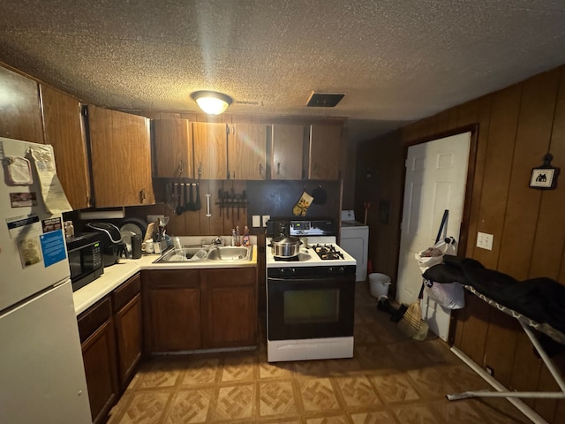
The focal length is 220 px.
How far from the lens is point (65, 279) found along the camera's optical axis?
106cm

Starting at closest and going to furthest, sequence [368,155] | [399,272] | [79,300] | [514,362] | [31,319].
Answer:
[31,319], [79,300], [514,362], [399,272], [368,155]

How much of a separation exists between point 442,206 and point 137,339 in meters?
3.07

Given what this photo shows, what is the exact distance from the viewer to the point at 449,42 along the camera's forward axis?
1.12m

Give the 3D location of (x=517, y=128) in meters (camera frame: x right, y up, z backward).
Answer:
(1.69, 0.60, -1.57)

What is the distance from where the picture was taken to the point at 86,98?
76.8 inches

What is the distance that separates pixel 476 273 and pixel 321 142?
5.47 feet

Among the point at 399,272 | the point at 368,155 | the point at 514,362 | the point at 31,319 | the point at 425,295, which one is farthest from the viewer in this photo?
the point at 368,155

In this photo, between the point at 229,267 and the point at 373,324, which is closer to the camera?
the point at 229,267

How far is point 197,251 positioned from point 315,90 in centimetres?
188

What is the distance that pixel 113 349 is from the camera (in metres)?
1.52

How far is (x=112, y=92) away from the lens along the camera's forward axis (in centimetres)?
180

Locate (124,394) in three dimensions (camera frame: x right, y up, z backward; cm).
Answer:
(-118, -136, -163)

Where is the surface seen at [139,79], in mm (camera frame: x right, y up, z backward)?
(-1012, 943, -1553)

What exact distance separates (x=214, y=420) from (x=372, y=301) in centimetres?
227

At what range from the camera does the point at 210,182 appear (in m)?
2.42

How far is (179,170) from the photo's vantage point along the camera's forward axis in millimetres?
2160

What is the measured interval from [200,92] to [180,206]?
1.19 m

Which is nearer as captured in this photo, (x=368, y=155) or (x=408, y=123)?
(x=408, y=123)

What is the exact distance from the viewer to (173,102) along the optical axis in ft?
6.61

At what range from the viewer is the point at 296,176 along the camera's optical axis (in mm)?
2289

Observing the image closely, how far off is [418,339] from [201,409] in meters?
2.08
